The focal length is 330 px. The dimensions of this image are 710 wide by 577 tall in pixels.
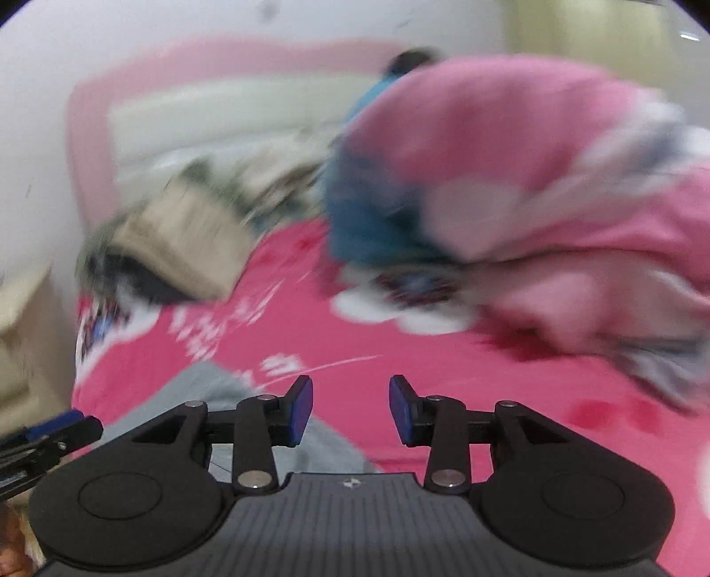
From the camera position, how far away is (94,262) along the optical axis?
0.421 metres

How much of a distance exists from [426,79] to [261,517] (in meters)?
0.340

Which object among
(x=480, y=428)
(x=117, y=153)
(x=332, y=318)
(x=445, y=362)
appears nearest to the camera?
(x=480, y=428)

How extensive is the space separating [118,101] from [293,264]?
0.711 meters

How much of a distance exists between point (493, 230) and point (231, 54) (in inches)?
36.85

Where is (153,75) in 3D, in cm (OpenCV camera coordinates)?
(-55.4, -62.8, 63.3)

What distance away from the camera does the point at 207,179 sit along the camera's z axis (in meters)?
0.755

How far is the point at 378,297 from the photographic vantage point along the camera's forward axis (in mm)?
461

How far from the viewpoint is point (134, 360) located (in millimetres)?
353

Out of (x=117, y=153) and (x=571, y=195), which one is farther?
(x=117, y=153)

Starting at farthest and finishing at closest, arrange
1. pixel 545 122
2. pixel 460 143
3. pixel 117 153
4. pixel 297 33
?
pixel 297 33 > pixel 117 153 > pixel 460 143 > pixel 545 122

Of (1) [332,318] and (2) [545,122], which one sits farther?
(1) [332,318]

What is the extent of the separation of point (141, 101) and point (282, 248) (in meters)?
0.616

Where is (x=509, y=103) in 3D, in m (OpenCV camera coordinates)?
(0.138, -0.175, 0.230)

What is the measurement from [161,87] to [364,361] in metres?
0.902

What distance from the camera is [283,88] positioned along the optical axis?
852 millimetres

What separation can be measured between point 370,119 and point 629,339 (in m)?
0.371

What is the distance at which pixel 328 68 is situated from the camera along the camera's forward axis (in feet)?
2.978

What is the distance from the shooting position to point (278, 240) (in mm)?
667

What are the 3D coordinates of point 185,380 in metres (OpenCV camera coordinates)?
(-0.163, 0.077, 0.290)

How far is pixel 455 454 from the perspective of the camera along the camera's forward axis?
2.60 inches

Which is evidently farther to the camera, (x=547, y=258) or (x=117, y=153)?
(x=117, y=153)

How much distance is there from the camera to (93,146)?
1.956 feet
